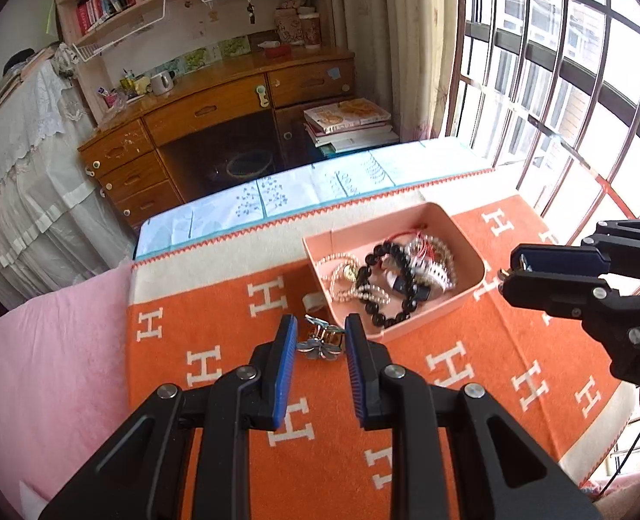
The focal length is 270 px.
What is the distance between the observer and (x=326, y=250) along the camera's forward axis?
318 mm

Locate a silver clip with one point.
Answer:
[321, 345]

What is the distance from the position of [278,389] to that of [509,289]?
0.110m

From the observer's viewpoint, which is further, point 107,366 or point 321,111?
point 321,111

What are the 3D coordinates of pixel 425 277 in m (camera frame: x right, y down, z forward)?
(0.102, 0.018, 0.245)

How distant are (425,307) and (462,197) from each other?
0.680ft

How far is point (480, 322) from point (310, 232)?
24.7 centimetres

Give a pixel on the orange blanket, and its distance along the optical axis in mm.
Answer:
(225, 323), 296 mm

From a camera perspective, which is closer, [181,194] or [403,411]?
[403,411]

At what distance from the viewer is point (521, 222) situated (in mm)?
329

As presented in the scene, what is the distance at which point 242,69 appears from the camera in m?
0.799

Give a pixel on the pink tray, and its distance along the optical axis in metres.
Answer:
(471,258), 0.269 metres

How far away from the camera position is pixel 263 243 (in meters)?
0.358

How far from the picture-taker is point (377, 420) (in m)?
0.068

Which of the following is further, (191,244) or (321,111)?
(321,111)

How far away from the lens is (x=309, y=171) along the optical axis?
44.3cm

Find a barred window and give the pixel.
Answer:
[566,98]

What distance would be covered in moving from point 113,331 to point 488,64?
118.8 centimetres

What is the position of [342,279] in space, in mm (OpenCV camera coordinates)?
(26, 23, 311)

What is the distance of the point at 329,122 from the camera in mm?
740

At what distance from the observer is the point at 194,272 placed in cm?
34.2
